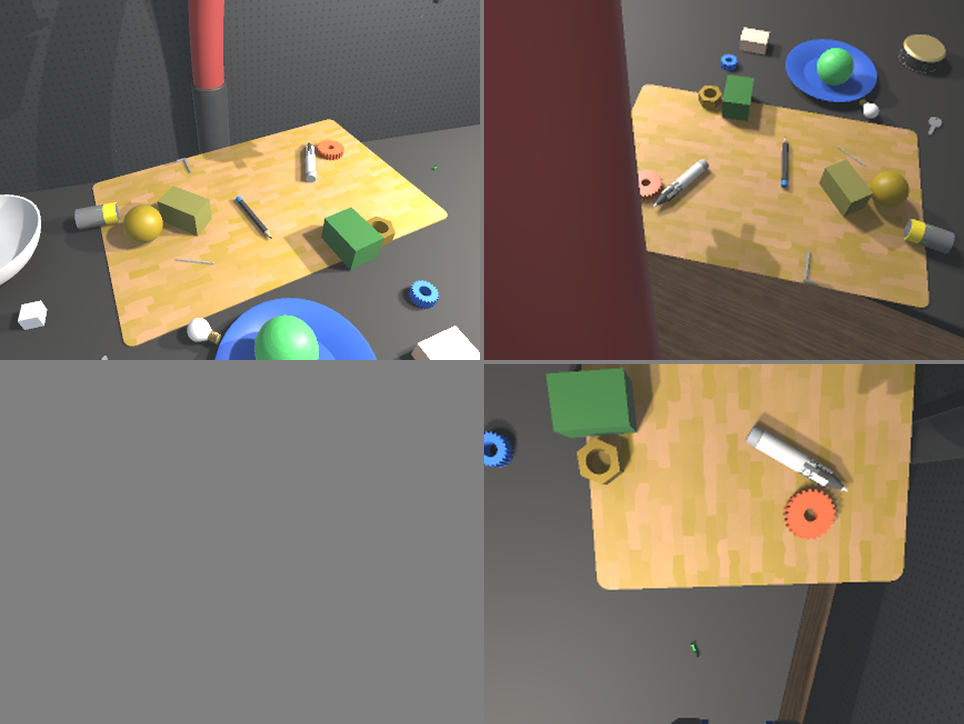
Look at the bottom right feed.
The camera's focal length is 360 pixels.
<question>between the block located at x=591, y=402 and the surface at x=652, y=625 which is further from camera</question>
<answer>the surface at x=652, y=625</answer>
<question>So how far away from us is the gear located at x=818, y=518 in this picture? A rough figure will do. Say it as you would aloud.</question>
<answer>thirty-eight centimetres</answer>
<question>What's the depth of the marker located at x=793, y=459 in this frame? A rough figure will do. Say it as you would aloud.</question>
<answer>thirty-six centimetres</answer>
<question>Which has the larger distance to the camera, the nut located at x=588, y=462 or the surface at x=856, y=616?</question>
<answer>the surface at x=856, y=616</answer>
<question>Tell me the distance from the viewpoint to the surface at x=600, y=567. A rough figure will do. Say it as you would aloud.</question>
<answer>thirty-eight centimetres</answer>
<question>Estimate depth: the surface at x=707, y=407. A rough figure will do. Say it as you would aloud.</question>
<answer>thirty-seven centimetres</answer>
<question>How far apart, point to point, are the gear located at x=818, y=518 and the block located at x=591, y=402? A rough figure will do. Say it as you would aloud.</question>
<answer>twenty-four centimetres</answer>
<question>Please tell me the depth of the surface at x=668, y=662 as seen from the camera. A rough figure will do. Say it as you would aloud.</question>
<answer>forty centimetres</answer>
